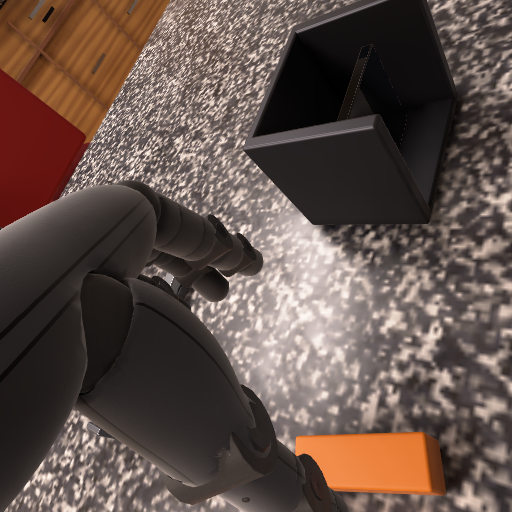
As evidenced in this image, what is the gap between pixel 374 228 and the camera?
29.7cm

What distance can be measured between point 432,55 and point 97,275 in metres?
0.274

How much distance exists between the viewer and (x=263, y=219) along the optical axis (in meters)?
0.368

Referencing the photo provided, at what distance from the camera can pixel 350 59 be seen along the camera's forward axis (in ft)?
0.983

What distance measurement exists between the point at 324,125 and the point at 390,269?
0.104 m

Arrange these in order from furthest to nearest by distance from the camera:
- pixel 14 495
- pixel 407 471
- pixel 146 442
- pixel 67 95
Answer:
1. pixel 67 95
2. pixel 407 471
3. pixel 146 442
4. pixel 14 495

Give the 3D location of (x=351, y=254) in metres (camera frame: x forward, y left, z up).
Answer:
(0.298, -0.067, 0.001)

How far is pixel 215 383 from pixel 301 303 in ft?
0.701

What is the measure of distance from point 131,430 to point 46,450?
0.069ft

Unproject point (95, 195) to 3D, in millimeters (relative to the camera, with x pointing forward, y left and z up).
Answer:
(110, 42, 16)

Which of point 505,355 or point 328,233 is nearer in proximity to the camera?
point 505,355

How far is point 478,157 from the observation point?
27.6cm

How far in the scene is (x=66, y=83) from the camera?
2.292 metres

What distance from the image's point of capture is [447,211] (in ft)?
0.887

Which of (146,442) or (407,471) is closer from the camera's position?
(146,442)

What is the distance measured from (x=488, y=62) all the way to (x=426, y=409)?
24.9cm

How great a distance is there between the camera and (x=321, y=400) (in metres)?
0.260

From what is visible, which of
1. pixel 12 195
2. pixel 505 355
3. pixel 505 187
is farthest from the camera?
pixel 12 195

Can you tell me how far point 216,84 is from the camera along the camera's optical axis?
1.766 feet

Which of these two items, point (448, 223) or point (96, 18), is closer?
point (448, 223)

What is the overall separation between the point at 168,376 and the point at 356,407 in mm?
189

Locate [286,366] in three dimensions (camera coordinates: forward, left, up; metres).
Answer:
(0.286, -0.021, -0.075)

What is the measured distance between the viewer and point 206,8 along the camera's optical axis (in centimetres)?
68.2
